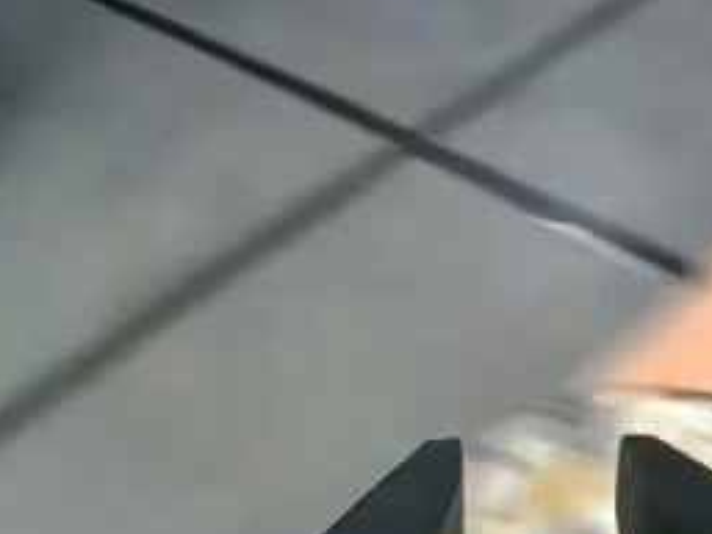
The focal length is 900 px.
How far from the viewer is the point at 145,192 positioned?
2.352 m

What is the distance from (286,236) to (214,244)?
0.565ft

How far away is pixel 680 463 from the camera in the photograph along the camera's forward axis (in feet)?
0.303

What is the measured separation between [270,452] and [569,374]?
1.775 ft

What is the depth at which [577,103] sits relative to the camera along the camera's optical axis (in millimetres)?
2136

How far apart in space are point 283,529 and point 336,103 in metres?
1.293

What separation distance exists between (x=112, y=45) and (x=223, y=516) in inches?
81.66

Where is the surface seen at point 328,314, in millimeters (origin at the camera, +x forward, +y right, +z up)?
(1817, -50, -96)

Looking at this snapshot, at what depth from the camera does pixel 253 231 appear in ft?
6.877

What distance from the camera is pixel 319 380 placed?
168.8cm

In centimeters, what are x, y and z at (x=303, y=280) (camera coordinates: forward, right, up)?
(192.2, -10.4, -3.1)

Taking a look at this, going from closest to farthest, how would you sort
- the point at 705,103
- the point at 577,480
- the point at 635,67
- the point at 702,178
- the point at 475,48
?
the point at 577,480 < the point at 702,178 < the point at 705,103 < the point at 635,67 < the point at 475,48

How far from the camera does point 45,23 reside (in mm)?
3403

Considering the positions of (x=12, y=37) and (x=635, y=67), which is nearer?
(x=635, y=67)

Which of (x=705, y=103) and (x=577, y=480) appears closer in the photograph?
(x=577, y=480)

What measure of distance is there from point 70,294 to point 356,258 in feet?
2.187

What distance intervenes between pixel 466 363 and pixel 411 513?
1560 mm

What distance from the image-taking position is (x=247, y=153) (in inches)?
94.00

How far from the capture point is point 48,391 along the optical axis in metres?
1.883

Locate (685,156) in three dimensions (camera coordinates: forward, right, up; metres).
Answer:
(1.891, 0.716, 0.241)

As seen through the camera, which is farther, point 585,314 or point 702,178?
point 702,178

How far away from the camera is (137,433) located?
5.642ft

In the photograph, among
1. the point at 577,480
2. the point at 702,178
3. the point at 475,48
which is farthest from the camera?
the point at 475,48
